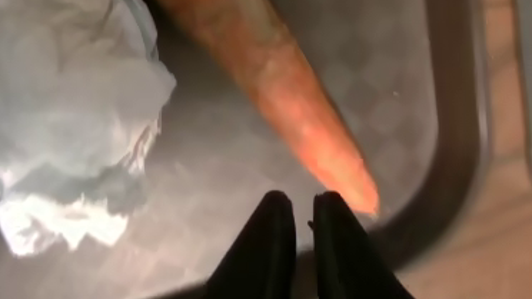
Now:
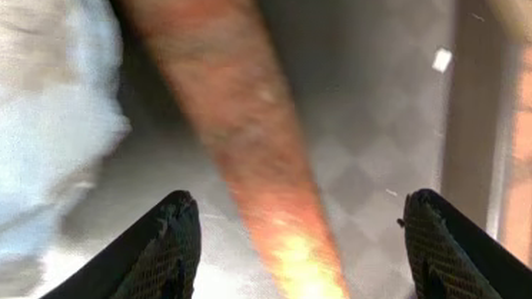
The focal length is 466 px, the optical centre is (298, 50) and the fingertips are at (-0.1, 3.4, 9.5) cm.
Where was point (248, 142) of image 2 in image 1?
[269, 74]
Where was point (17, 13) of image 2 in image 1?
[80, 15]
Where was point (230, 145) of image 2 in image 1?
[257, 79]
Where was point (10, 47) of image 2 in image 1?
[81, 41]
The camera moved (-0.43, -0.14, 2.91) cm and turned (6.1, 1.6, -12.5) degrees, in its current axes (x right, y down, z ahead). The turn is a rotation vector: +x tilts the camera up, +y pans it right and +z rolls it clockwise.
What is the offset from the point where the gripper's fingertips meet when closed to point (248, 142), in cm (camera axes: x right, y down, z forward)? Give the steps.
Same point in image 1: (269, 74)
Lens distortion: small
Corrected for the turn = (269, 74) rotated by (-6.1, -1.6, 12.5) degrees = (246, 116)
Disparity in y = 116 - 142 = -26 px
Pixels from centre = 116 - 50 = 66 px
Depth = (focal length · move down - pixels from centre · move ahead) / disparity = (466 · (-0.14) - 66 · 2.91) / (-26) = (-65.24 - 192.06) / (-26) = -257.3 / (-26) = 9.9 cm
Right of the camera = (x - centre x) · depth / focal length = (248 - 298) · 9.9 / 466 = -1.1 cm
Down from the camera = (y - centre y) · depth / focal length = (142 - 50) · 9.9 / 466 = 2.0 cm
Offset = (right, down, depth) - fingertips = (-1.1, 2.0, 9.9) - (-0.1, 3.4, 9.5) = (-1.0, -1.4, 0.4) cm
Would the fingertips close on that exact spot? maybe
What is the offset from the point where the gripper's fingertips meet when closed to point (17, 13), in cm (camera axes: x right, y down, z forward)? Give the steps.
Same point in image 1: (80, 15)
Lens distortion: small
Corrected for the turn = (80, 15) rotated by (-6.1, -1.6, 12.5) degrees = (73, 16)
Disparity in x = 73 - 17 = 56 px
Pixels from centre = 73 - 298 = -225 px
Depth = (focal length · move right - pixels from centre · move ahead) / disparity = (466 · (-0.43) - (-225) · 2.91) / 56 = (-200.38 - (-654.75)) / 56 = 454.37 / 56 = 8.1 cm
Right of the camera = (x - centre x) · depth / focal length = (17 - 298) · 8.1 / 466 = -4.9 cm
Down from the camera = (y - centre y) · depth / focal length = (13 - 50) · 8.1 / 466 = -0.6 cm
Offset = (right, down, depth) - fingertips = (-4.9, -0.6, 8.1) - (-0.1, 3.4, 9.5) = (-4.8, -4.0, -1.4) cm
Would the fingertips close on that exact spot? no
